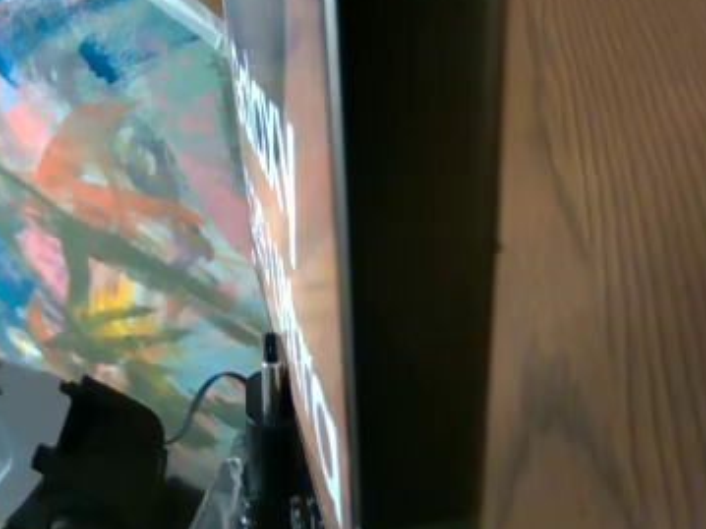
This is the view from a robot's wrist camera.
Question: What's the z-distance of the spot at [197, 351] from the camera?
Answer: 124.8 centimetres

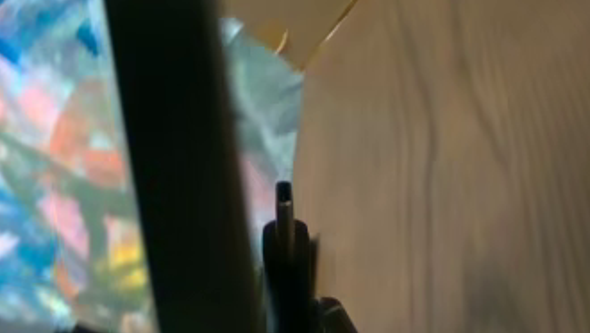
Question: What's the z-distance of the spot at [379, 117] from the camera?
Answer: 52.7 centimetres

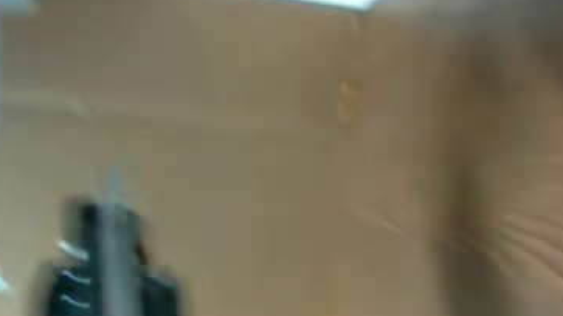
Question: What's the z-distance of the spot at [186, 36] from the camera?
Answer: 81.9 centimetres

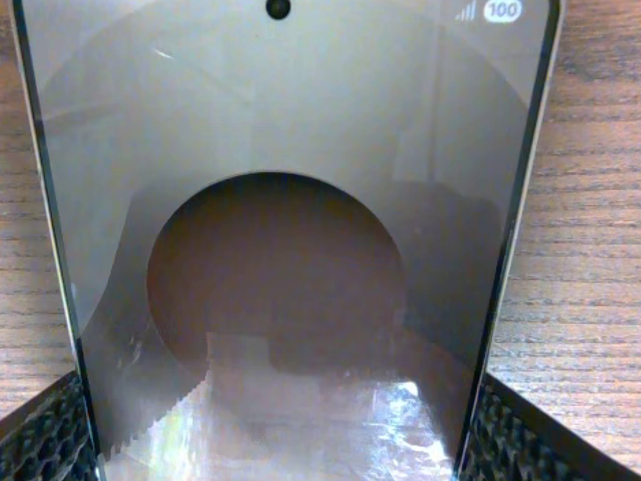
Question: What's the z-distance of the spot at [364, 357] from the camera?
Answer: 9.2 centimetres

